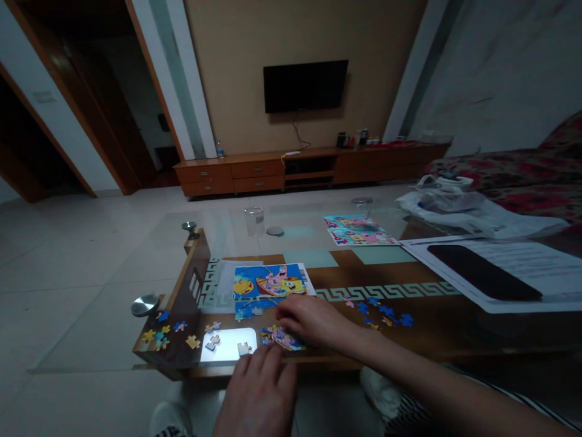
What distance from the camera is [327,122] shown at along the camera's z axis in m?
1.891

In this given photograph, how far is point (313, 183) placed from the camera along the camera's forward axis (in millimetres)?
1898

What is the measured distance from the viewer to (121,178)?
1.702 metres

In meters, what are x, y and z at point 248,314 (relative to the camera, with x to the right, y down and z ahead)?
(-0.078, 0.232, 0.340)

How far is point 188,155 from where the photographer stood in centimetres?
168.7

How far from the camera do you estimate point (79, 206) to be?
1474 millimetres

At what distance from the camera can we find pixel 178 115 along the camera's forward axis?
1.464 metres

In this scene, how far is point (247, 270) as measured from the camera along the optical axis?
17.22 inches

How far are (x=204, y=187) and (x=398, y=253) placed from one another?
1.567 metres

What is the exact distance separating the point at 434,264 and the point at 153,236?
1.330m

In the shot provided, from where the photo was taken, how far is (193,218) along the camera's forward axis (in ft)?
4.652

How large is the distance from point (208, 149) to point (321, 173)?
1.136m

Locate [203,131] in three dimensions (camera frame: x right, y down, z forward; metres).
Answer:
(-0.800, -1.071, 1.596)

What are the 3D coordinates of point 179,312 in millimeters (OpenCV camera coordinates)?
(-385, 436, 596)

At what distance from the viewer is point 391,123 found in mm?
2058
